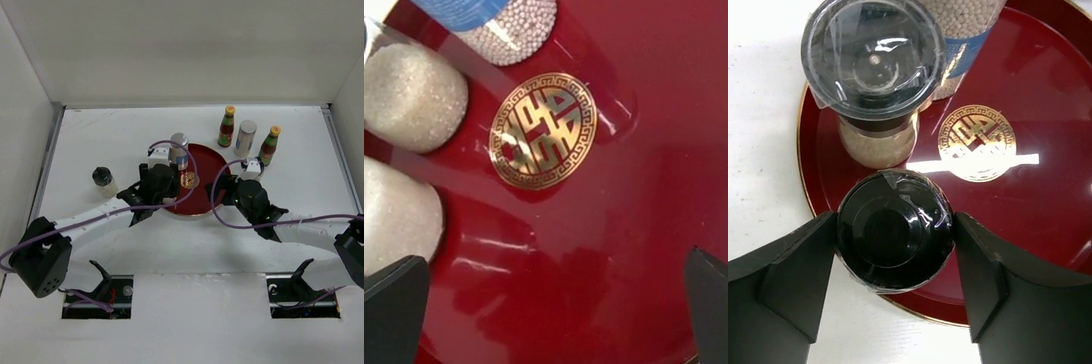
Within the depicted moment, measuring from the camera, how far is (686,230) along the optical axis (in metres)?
0.223

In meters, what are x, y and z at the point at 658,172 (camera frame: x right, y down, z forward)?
(0.055, -0.005, 0.239)

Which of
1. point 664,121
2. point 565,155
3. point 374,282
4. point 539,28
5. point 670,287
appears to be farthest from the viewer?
point 539,28

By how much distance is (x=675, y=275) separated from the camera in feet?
0.720

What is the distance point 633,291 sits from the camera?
22.8 cm

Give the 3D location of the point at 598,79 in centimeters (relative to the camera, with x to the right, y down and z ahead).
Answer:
(2.9, -5.6, 27.4)

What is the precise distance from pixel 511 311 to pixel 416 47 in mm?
158

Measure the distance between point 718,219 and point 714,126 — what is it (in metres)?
0.045

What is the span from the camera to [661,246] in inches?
8.95

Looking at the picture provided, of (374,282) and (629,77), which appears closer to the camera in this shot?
(374,282)

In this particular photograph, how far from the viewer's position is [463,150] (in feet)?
1.019

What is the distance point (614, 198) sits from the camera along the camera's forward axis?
0.812ft

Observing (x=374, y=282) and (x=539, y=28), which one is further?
(x=539, y=28)

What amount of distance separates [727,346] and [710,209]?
0.122 metres

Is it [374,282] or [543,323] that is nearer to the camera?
[374,282]

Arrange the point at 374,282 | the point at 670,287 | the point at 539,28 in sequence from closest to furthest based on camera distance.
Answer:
the point at 374,282 → the point at 670,287 → the point at 539,28

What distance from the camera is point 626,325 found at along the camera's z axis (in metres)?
0.225

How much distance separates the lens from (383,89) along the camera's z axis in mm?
274

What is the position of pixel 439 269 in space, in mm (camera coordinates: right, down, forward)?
(-62, 51, 294)

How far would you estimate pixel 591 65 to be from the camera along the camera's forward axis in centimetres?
27.8

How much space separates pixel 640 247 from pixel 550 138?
0.271ft

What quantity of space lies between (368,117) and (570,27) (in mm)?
126

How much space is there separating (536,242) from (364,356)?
16.3 centimetres
